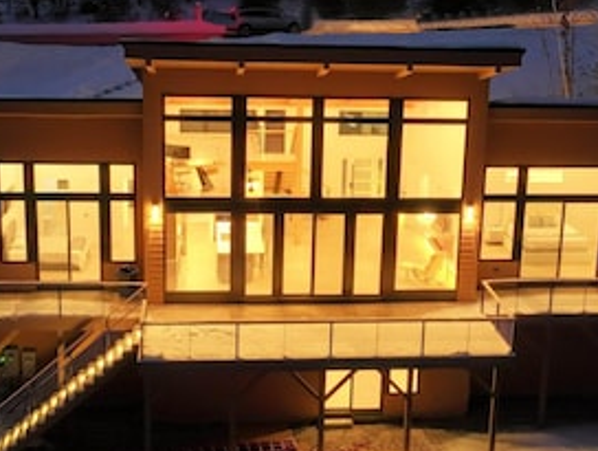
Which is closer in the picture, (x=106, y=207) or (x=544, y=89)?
(x=106, y=207)

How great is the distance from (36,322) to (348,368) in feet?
15.5

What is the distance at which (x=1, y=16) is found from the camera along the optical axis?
3515cm

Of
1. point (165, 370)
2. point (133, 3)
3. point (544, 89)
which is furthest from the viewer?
point (133, 3)

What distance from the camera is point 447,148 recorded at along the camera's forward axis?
13.5m

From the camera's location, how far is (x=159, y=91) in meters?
12.8

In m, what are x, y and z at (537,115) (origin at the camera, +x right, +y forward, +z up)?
(3.85, 13.60, 1.78)

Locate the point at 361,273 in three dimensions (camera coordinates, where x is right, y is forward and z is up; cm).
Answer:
(102, 1381, -78)

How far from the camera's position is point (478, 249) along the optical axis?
13.9 metres

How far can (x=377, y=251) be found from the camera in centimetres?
1374

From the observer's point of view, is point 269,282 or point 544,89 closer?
point 269,282

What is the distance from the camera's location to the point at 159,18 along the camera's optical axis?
34.6 meters

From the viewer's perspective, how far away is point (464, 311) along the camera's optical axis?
1361 cm

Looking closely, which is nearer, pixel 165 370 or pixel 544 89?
pixel 165 370

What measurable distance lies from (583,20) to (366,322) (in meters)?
21.6

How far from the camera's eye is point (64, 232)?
13.6m

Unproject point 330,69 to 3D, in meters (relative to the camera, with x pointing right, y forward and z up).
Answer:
(0.48, 12.72, 2.35)

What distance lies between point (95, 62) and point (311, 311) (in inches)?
687

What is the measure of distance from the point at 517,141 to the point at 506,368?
12.1 ft

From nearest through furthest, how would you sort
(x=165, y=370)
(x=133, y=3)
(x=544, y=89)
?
(x=165, y=370) → (x=544, y=89) → (x=133, y=3)

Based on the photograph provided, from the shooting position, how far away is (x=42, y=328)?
13513 mm

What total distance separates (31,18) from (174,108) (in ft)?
81.1

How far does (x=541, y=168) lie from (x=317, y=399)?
5268 mm
